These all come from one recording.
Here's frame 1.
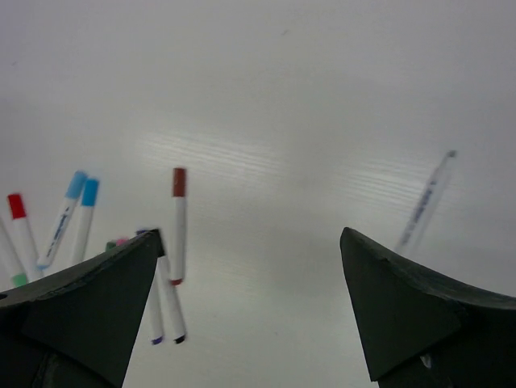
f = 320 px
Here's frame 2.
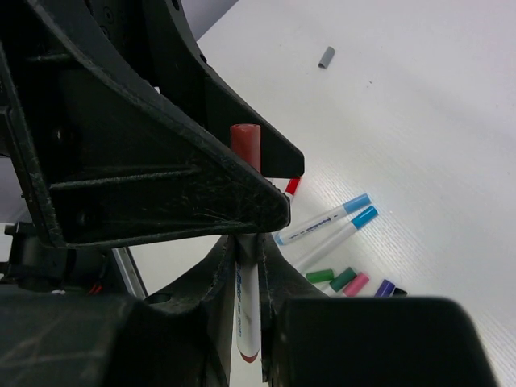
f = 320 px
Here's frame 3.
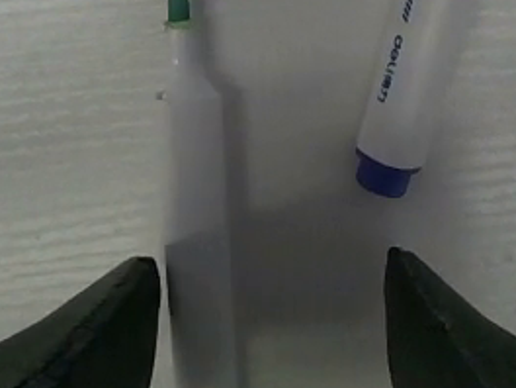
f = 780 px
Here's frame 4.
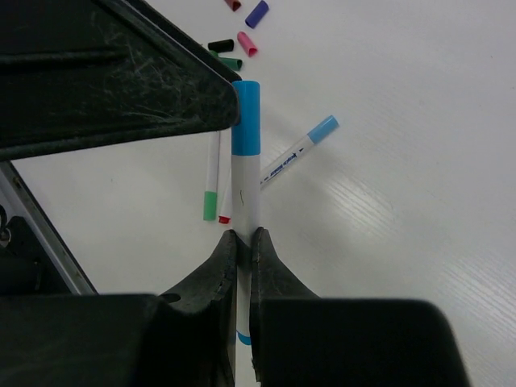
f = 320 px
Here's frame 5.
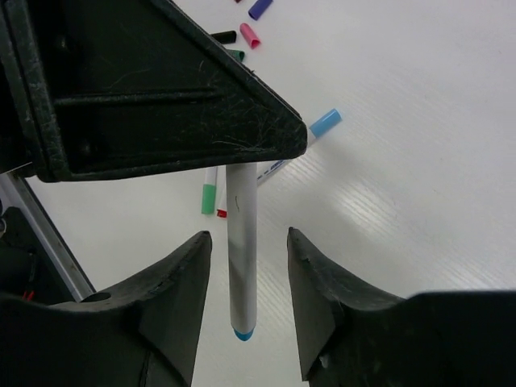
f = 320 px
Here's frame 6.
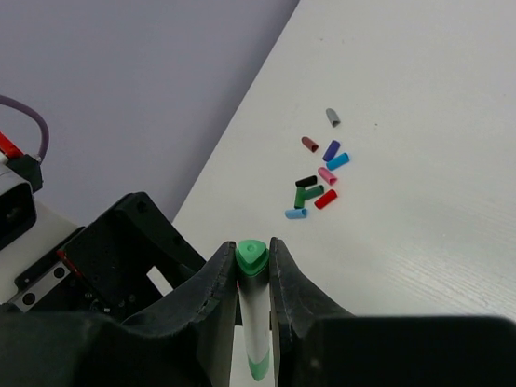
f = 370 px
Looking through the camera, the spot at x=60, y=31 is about 0.566 m away.
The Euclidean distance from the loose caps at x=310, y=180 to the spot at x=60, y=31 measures 0.441 m.
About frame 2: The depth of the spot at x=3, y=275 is 0.371 m.
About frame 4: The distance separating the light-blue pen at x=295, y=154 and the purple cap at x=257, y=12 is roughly 0.180 m.
